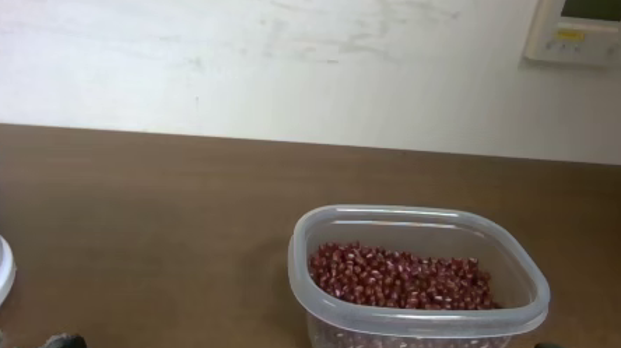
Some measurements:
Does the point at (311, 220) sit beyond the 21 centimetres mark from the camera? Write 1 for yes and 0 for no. 1
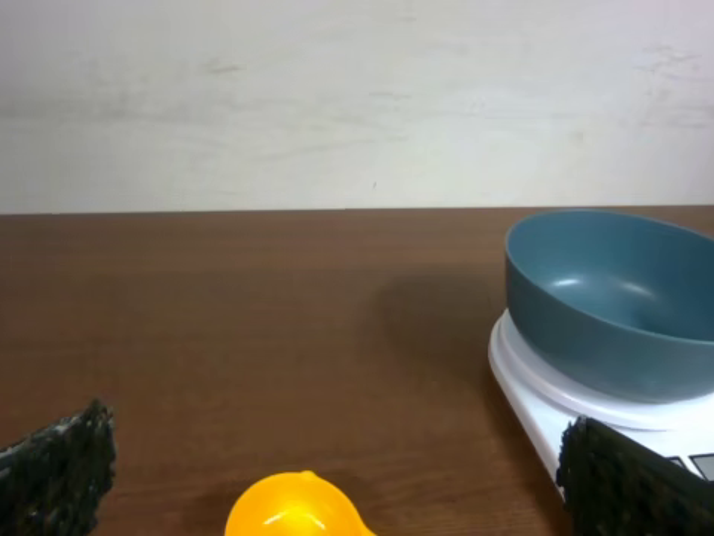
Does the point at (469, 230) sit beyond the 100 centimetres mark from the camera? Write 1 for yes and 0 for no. 0
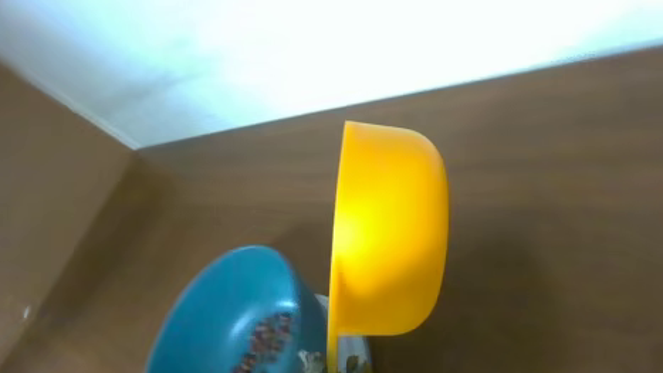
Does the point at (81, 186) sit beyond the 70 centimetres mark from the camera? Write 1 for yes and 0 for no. 1
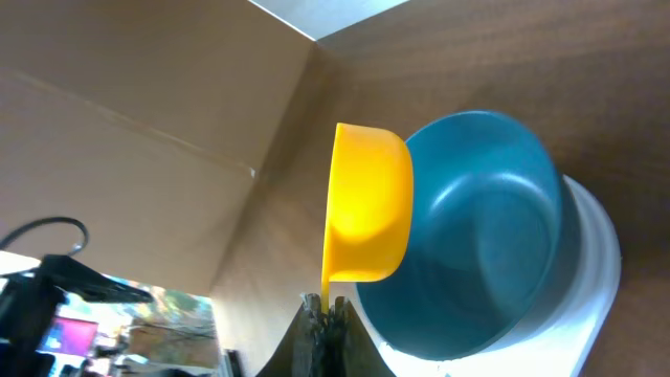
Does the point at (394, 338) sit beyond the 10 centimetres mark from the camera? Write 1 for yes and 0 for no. 1
